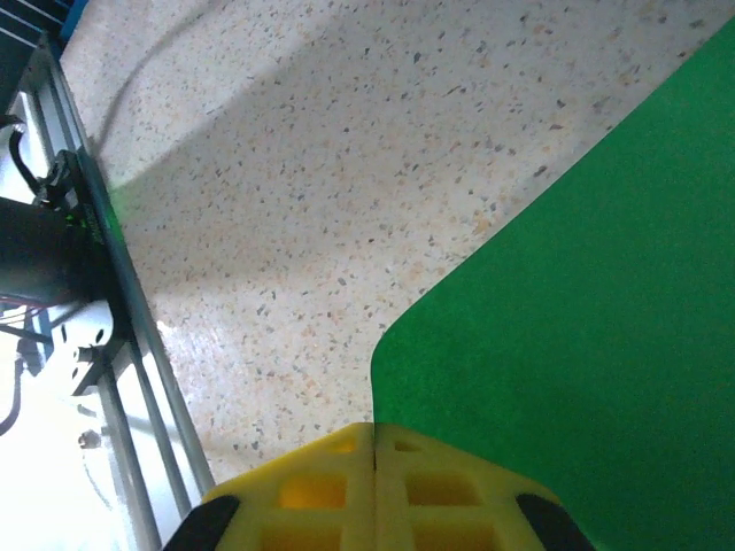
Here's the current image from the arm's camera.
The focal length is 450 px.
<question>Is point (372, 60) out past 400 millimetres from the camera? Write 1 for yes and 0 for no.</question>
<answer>0</answer>
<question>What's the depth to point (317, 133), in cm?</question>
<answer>20.2 centimetres.</answer>
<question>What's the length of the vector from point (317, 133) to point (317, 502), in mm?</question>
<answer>165 millimetres.</answer>
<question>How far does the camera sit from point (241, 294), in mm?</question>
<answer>214 millimetres.</answer>
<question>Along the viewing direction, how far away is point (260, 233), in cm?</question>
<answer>21.3 centimetres.</answer>
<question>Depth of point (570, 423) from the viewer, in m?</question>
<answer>0.115 metres.</answer>
